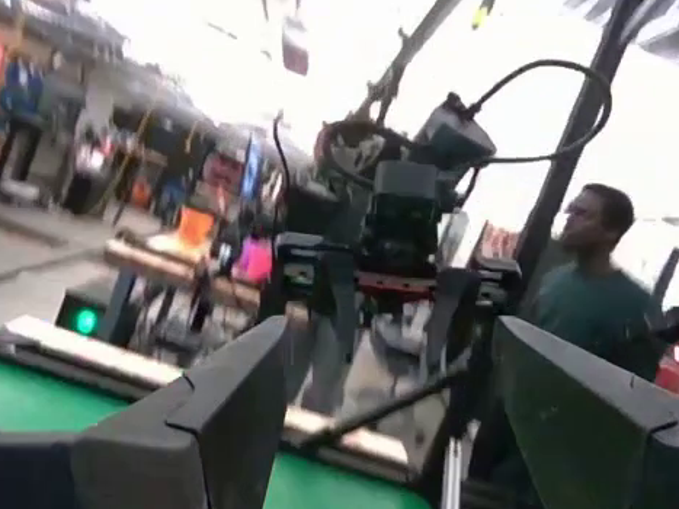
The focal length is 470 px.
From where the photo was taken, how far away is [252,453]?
0.077 meters

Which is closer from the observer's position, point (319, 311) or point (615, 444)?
point (615, 444)

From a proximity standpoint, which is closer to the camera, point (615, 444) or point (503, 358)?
point (615, 444)

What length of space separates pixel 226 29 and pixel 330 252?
5.027m

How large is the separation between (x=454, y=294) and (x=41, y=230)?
5237 millimetres

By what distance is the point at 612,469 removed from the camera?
0.064m

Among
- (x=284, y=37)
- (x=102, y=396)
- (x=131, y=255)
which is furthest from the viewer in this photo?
(x=284, y=37)

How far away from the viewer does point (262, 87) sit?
4.858m

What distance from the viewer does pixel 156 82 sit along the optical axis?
4.796 metres

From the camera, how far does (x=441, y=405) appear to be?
0.807 m

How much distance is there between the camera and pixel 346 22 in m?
4.233

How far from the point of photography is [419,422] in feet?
2.660

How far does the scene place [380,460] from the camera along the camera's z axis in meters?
0.822

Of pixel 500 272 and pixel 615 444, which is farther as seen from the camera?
pixel 500 272

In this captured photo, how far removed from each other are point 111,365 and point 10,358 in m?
0.143

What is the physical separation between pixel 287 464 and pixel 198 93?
15.600 ft

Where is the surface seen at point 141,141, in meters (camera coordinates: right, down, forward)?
(-2.016, -1.152, 4.887)

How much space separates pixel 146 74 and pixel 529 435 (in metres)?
5.400

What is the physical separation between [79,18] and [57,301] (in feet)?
9.745

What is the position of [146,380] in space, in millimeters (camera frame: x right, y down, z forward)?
(-321, 209, 791)

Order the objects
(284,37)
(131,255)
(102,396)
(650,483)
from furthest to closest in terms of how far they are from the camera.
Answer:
(284,37) > (131,255) > (102,396) > (650,483)

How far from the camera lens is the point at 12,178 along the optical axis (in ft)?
15.846

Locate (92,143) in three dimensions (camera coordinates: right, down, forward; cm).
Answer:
(-250.9, -113.2, 486.9)
